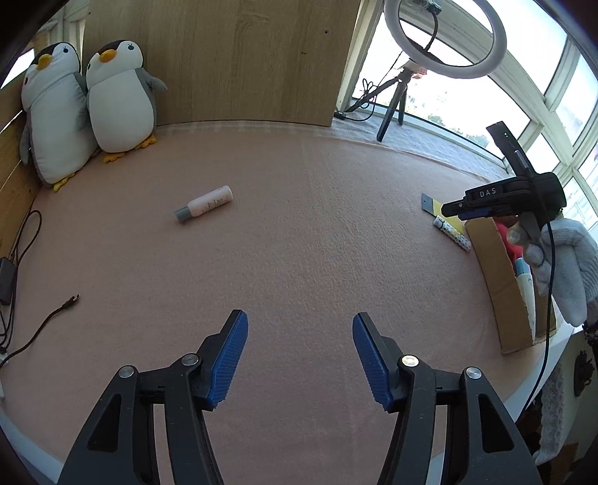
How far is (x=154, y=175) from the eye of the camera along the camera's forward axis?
29.2cm

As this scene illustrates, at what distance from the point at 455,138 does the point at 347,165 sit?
0.643 m

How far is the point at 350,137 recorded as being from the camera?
0.432m

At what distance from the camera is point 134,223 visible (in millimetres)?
246

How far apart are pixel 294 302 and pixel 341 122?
0.431m

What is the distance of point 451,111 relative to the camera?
617mm

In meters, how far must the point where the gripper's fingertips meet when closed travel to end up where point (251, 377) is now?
0.113

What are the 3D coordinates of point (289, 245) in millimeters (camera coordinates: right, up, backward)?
(-12, 5, -270)

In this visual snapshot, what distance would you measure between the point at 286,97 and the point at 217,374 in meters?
0.476

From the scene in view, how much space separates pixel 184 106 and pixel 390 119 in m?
0.454

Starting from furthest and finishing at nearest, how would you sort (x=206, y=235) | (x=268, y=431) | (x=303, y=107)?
(x=303, y=107) → (x=206, y=235) → (x=268, y=431)

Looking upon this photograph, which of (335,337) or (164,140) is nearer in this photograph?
(335,337)

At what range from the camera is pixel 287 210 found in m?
0.296

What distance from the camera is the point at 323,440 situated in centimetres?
16.5

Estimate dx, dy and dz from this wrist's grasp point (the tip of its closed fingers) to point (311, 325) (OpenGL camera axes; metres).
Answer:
(0.012, -0.042, -0.096)

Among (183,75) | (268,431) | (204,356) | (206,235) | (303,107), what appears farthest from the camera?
(303,107)

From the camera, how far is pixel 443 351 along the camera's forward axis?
0.761 ft

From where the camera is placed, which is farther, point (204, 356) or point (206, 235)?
point (206, 235)

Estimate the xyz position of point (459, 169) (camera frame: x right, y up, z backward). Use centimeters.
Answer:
(44.6, 22.4, -49.8)

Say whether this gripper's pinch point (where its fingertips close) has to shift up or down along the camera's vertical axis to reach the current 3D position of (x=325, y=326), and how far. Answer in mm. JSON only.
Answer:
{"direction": "down", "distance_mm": 45}

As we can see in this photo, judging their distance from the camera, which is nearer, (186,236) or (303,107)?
(186,236)

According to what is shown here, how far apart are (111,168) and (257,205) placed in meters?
0.295

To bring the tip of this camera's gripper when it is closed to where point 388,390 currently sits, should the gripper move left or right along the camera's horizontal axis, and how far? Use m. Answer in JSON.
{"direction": "right", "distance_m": 0.031}

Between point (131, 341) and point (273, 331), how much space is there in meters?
0.156

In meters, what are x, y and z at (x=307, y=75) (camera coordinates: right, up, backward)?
(0.016, 0.341, -0.351)

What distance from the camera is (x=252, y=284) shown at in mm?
238

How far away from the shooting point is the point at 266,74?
0.344 m
